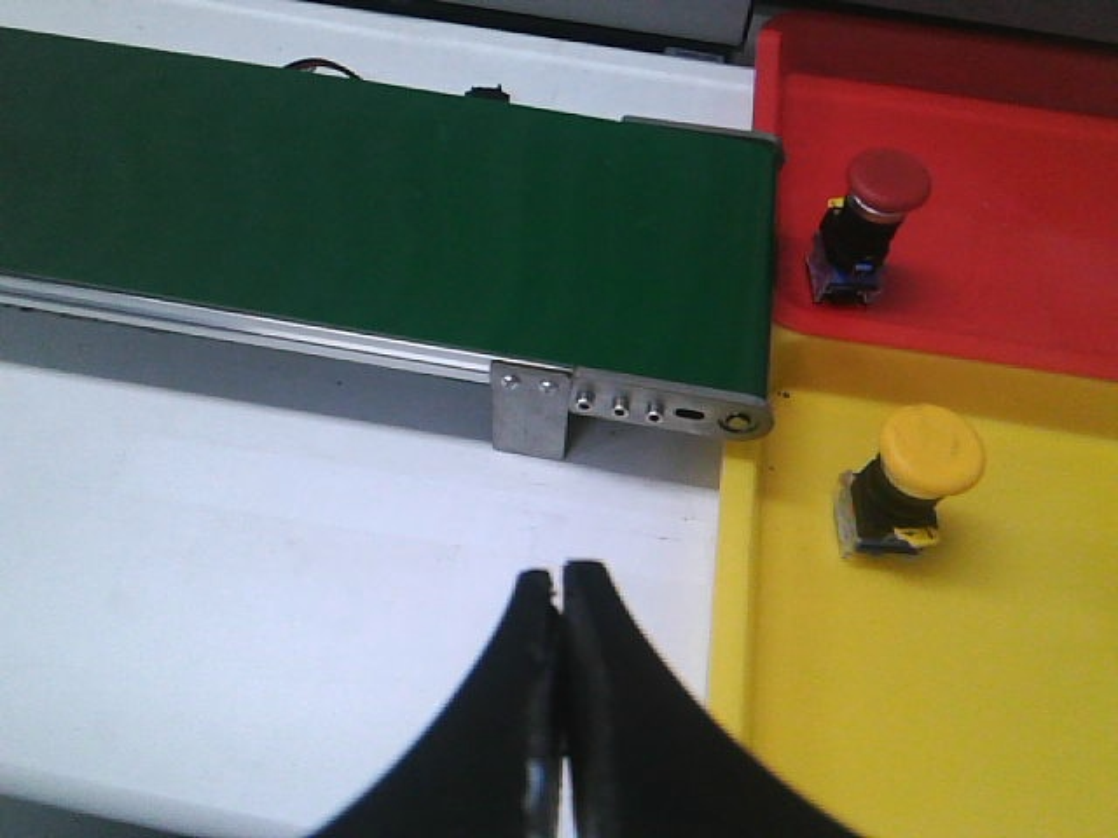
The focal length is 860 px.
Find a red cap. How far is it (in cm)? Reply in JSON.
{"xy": [891, 182], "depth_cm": 39.1}
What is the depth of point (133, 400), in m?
0.408
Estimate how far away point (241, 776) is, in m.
0.320
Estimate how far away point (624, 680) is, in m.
0.083
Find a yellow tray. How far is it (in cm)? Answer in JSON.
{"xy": [930, 693], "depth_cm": 34.4}
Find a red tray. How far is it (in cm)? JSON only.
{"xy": [1003, 266], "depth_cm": 47.0}
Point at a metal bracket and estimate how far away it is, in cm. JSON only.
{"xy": [530, 393], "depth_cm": 35.4}
